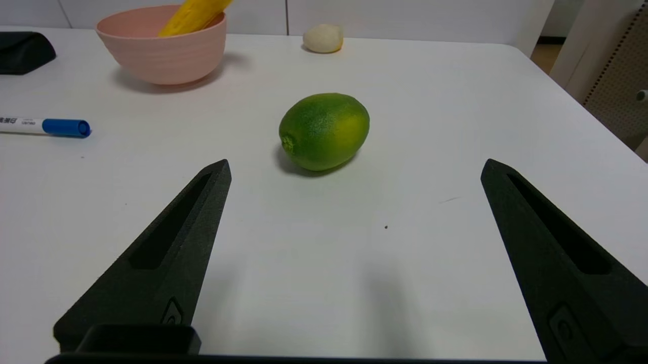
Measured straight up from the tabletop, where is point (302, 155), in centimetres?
2.9 cm
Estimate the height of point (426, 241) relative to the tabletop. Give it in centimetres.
0.0 cm
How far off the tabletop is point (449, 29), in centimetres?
2.0 cm
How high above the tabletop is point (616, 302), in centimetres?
13.0 cm
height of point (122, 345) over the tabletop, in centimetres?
13.0 cm
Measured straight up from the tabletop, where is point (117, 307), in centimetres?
12.8 cm
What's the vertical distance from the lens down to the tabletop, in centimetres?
18.9 cm
